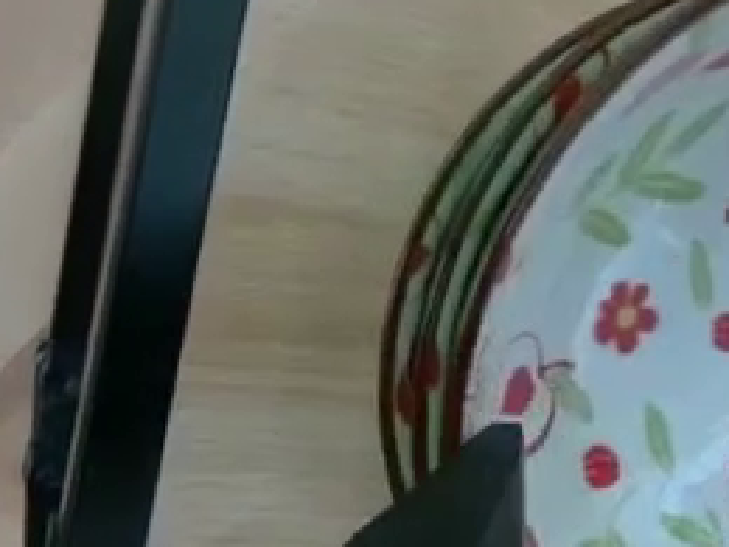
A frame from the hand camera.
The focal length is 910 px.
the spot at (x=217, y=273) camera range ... 17.6 centimetres
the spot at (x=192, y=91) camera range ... 14.2 centimetres
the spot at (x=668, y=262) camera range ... 15.6 centimetres
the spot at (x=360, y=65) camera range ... 17.8 centimetres
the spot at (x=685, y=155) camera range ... 14.8 centimetres
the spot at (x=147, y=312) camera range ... 14.3 centimetres
